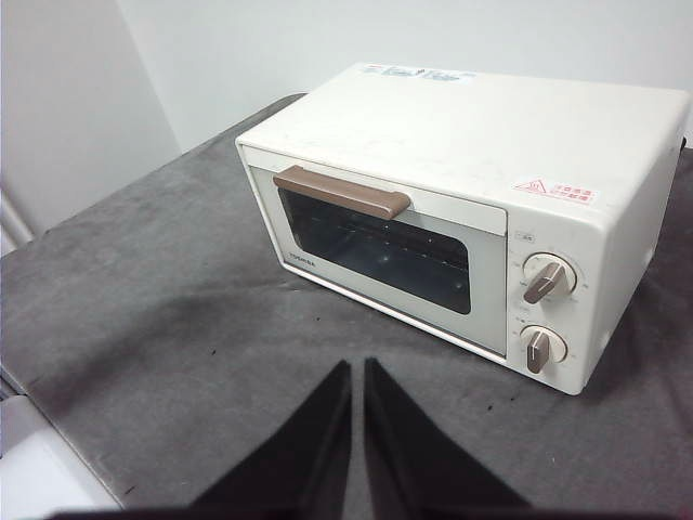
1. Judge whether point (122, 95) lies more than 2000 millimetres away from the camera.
nope
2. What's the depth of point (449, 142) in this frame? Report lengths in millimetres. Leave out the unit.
411
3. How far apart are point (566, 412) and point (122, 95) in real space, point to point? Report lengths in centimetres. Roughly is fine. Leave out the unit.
147
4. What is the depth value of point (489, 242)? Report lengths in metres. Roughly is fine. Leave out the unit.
0.37
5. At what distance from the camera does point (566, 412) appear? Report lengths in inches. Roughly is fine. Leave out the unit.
17
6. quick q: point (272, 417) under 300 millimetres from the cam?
nope
